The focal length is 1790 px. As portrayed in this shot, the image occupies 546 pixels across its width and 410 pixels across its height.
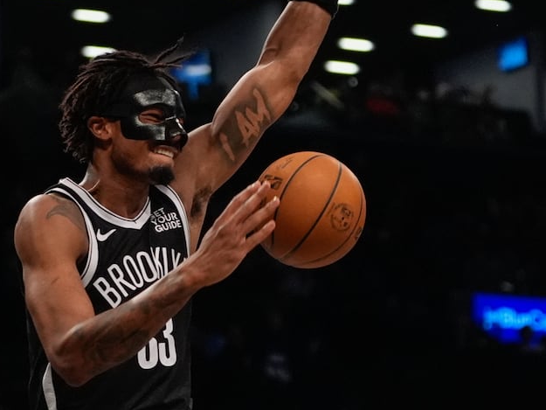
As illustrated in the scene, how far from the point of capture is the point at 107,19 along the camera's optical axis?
2606cm

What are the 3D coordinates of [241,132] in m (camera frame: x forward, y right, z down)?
(5.38, -0.09, -0.22)

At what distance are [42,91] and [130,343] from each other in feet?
57.4

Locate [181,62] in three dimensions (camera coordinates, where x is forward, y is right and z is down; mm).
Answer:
(5614, -287, -446)

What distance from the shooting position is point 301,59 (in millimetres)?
5529

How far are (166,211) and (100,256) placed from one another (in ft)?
0.97

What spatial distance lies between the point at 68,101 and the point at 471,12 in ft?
65.5

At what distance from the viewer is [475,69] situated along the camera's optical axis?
2813cm

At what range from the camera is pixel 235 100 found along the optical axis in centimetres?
541

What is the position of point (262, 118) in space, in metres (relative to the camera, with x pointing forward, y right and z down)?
(5.44, -0.03, -0.26)

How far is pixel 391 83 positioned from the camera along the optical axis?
2472 centimetres

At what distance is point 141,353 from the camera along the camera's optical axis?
4940 millimetres

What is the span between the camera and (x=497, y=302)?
20988 mm

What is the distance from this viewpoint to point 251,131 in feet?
17.7

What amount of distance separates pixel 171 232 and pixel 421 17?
2097 centimetres

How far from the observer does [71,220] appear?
4932 millimetres
